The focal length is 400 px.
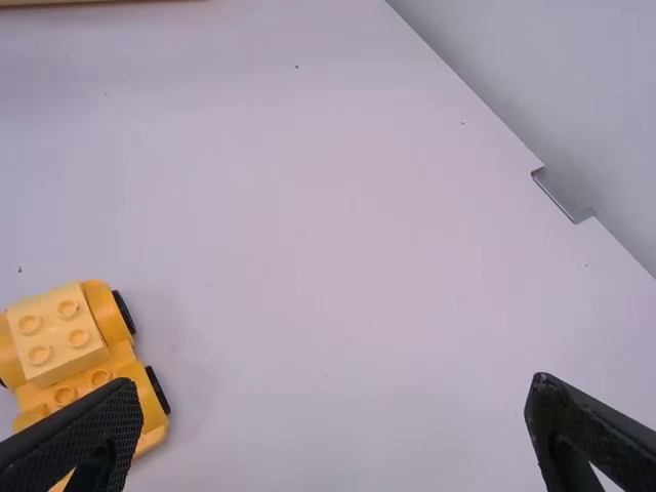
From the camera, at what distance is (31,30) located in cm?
33.3

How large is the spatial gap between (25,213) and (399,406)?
261mm

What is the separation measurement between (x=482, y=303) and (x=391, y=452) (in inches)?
5.02

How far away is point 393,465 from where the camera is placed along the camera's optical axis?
0.731 ft

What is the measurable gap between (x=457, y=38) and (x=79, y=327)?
0.47 metres

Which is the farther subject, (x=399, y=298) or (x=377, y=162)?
(x=377, y=162)

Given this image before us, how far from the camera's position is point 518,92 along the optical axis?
42.3 centimetres

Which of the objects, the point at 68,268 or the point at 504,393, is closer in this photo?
the point at 68,268

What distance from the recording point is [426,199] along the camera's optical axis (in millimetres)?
337

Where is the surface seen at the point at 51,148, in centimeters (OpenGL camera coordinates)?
(-19.4, 7.2, -27.8)

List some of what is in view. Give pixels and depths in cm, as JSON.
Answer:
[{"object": "car", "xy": [64, 343], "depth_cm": 18.1}]

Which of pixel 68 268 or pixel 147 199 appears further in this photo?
pixel 147 199

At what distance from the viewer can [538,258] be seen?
0.33 m

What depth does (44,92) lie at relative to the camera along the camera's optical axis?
302mm

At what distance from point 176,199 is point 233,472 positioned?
0.18 m

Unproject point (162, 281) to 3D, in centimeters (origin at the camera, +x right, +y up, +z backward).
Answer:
(-10.3, -1.9, -24.7)

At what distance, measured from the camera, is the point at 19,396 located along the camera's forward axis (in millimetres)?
182

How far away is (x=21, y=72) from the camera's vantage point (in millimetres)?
307
